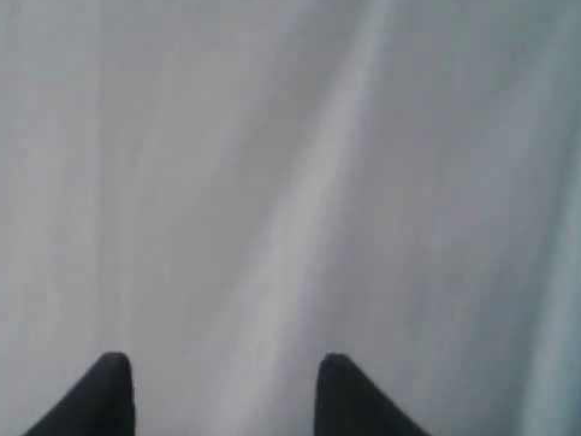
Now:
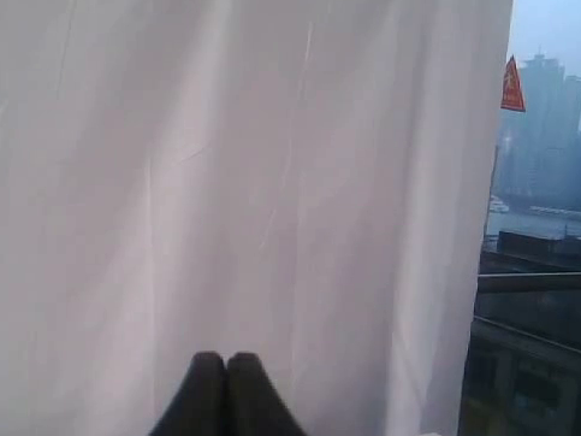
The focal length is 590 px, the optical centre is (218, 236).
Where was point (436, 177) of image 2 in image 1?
out of view
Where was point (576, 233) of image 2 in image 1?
out of view
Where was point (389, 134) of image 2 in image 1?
[533, 169]
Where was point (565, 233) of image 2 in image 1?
out of view
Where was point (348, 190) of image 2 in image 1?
[484, 227]
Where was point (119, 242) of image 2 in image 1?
[245, 267]
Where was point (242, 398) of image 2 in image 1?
on the gripper
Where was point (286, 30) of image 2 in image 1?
[426, 61]
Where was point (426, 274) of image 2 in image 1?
[569, 321]
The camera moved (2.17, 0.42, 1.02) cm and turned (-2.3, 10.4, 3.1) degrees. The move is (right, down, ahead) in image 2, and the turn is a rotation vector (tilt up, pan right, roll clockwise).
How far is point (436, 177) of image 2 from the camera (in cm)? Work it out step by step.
Match in image 1: out of view, so can't triangulate
Estimated depth: about 93.4 cm
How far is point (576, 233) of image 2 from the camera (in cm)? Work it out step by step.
Match in image 1: out of view, so can't triangulate
Estimated depth: about 216.6 cm
